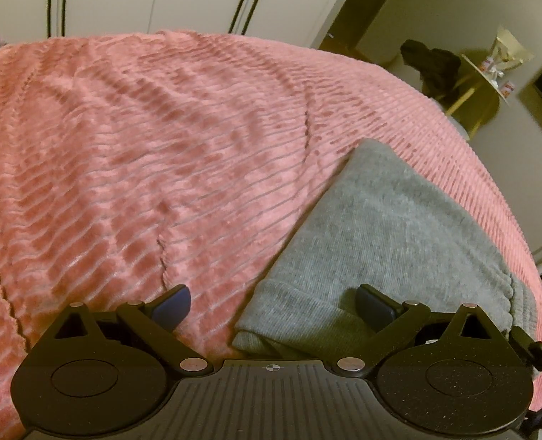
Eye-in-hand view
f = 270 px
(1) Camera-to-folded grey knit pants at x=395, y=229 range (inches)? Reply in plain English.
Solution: 7.8 in.
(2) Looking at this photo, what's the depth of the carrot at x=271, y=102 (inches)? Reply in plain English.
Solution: I don't see a carrot.
